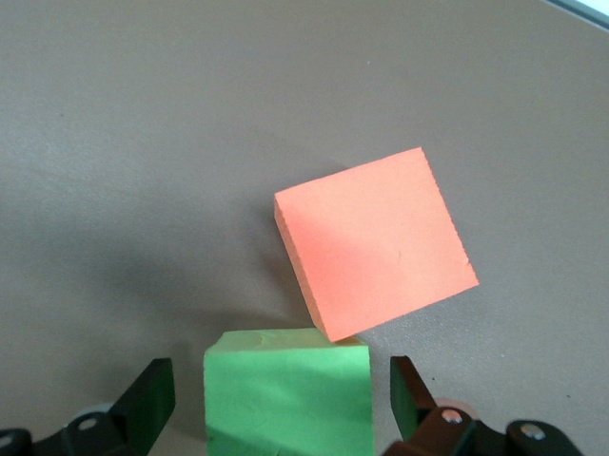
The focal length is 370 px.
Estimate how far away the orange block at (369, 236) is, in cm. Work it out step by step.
Actual span ≈ 5.9 cm
Endpoints: (344, 170), (401, 316)
Apparent span = √((401 - 344)² + (316 - 170)²) = 157 px
Distance = focal length · actual span / apparent span = 370 · 5.9 / 157 = 13.9 cm
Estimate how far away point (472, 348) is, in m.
0.195
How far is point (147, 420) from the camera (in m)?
0.124
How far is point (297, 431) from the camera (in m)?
0.127
